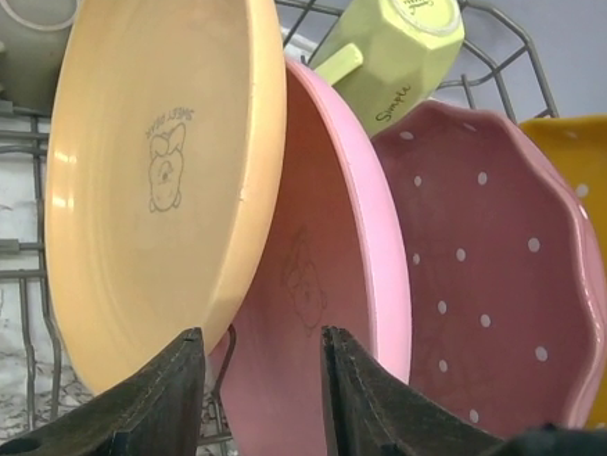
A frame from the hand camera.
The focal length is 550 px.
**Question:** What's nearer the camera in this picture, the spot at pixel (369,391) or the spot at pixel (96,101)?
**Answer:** The spot at pixel (369,391)

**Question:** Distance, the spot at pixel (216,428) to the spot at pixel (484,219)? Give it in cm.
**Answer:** Around 18.4 cm

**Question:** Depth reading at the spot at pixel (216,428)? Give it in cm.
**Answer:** Around 30.2 cm

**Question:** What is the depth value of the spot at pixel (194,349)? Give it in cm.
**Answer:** Around 12.9 cm

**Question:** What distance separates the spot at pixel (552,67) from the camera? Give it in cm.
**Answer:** Around 47.7 cm

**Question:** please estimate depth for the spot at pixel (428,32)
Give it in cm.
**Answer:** Around 32.3 cm

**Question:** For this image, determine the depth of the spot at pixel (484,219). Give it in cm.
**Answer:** Around 25.6 cm

